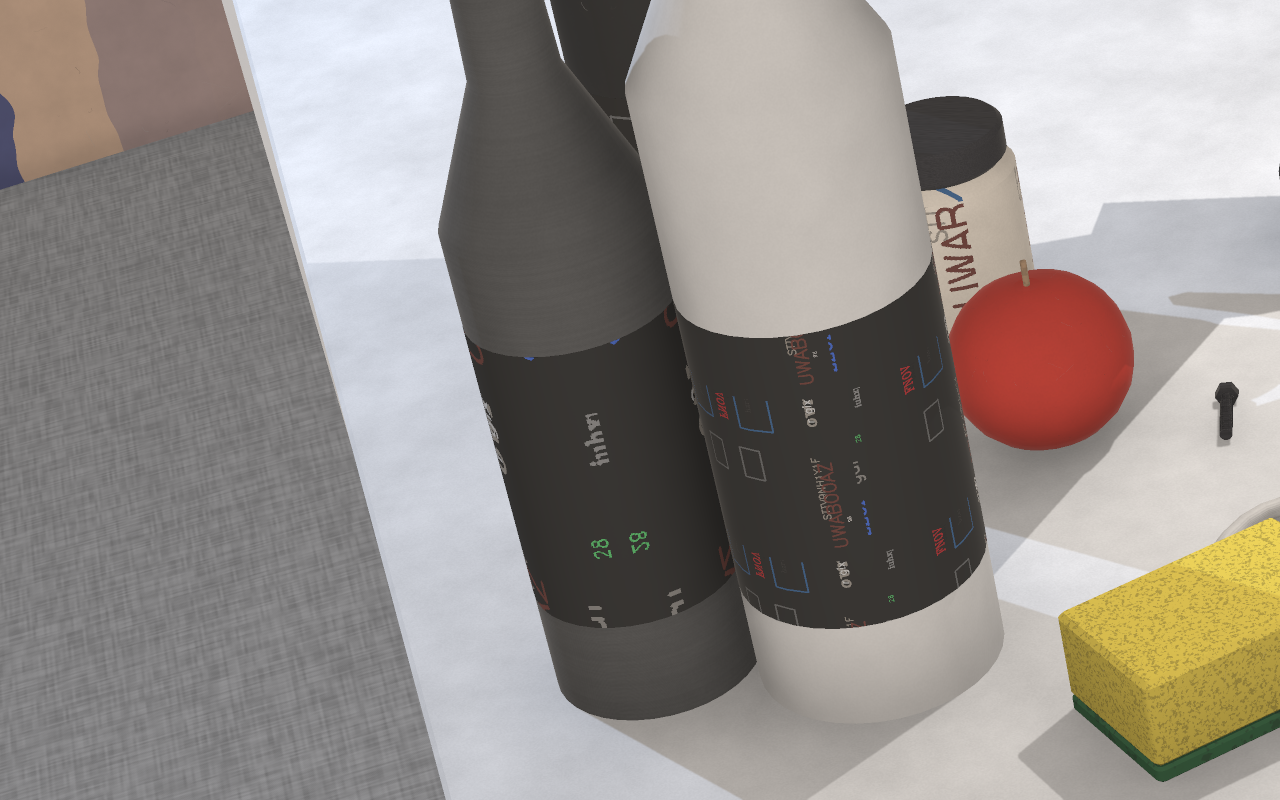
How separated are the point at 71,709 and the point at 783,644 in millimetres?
1941

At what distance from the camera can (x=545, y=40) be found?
1.13 meters

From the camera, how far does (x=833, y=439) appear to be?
1139mm

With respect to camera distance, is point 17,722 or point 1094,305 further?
point 17,722

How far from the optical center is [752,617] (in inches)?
47.50

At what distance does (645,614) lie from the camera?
3.948ft

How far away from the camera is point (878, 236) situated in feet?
3.65

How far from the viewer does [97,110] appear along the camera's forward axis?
13.276 feet

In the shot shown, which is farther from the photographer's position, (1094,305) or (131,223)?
(131,223)

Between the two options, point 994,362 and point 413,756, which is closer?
point 994,362

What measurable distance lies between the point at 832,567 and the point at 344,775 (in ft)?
5.75

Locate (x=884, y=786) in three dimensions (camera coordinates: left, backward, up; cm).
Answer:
(-8.2, -116.3, -12.9)

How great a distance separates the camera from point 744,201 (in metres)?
1.10

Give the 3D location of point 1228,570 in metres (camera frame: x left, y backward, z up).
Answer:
(-0.196, -1.160, -0.057)

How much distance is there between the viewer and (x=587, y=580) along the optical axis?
1.20 meters

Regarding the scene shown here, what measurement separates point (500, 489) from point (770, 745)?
22.9cm

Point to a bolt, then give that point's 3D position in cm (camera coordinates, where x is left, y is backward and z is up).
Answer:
[1226, 402], at (-22.2, -131.6, -0.1)

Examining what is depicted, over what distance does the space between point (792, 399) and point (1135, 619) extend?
0.14m
